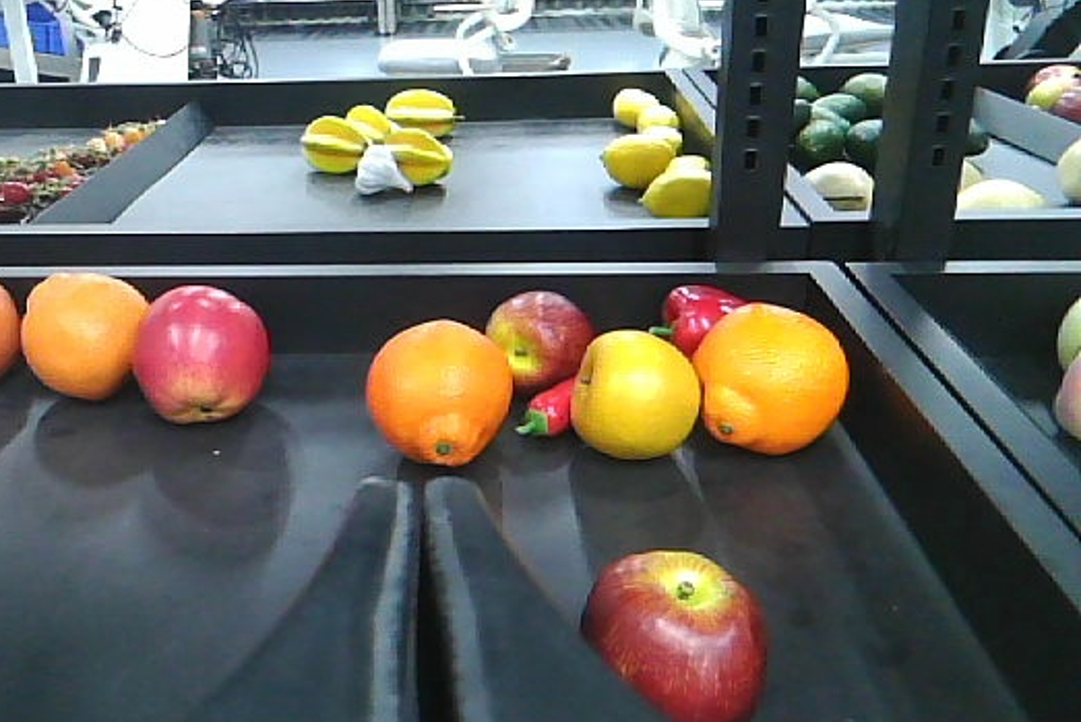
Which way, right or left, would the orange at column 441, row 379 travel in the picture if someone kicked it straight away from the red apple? left
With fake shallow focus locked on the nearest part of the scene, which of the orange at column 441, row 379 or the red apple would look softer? the orange
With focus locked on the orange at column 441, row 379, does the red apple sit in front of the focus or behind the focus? in front of the focus
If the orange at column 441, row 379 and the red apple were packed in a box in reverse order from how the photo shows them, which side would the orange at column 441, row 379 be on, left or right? right
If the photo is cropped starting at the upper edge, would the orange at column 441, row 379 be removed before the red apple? yes
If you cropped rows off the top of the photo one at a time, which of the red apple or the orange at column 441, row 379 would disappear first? the orange
